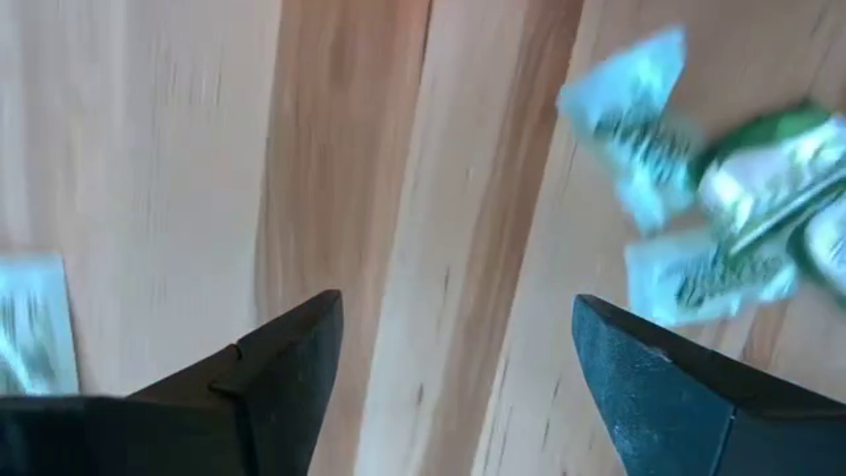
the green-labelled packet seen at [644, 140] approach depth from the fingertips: 3.9 cm
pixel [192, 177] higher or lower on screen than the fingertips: higher
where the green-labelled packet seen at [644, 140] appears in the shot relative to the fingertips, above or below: above
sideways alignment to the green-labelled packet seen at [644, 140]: 5.8 cm to the right
